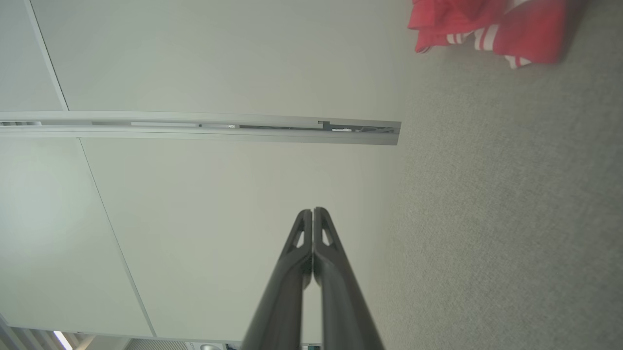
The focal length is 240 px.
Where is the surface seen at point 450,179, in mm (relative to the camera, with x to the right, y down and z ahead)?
(137, -15, 236)

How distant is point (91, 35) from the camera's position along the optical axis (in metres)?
0.607

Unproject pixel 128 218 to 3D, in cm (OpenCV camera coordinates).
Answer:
(-64.6, 8.7, 84.0)

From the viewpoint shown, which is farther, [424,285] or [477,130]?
[424,285]

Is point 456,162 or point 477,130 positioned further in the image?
point 456,162

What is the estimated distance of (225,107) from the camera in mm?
683

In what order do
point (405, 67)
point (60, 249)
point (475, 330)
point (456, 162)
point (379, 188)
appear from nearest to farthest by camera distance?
point (475, 330), point (456, 162), point (405, 67), point (379, 188), point (60, 249)

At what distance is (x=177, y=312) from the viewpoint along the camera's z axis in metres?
1.012

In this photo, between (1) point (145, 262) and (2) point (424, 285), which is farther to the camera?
(1) point (145, 262)

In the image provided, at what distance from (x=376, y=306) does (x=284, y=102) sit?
559 mm

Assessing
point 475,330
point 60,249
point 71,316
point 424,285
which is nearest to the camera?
point 475,330

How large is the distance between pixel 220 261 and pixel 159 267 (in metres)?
0.245

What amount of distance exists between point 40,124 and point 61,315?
90.4cm

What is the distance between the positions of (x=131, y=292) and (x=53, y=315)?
470mm

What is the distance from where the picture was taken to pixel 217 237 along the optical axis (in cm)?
86.0

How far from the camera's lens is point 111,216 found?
83.7 centimetres

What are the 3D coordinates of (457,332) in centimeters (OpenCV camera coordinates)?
(13.0, 12.4, 21.0)

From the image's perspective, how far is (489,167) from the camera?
0.184 meters

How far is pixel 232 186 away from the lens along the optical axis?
2.565 ft

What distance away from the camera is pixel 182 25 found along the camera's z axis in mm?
597

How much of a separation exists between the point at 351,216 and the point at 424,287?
535mm

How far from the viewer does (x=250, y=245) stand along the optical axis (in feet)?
2.854

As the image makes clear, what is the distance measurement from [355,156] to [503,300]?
1.955 feet
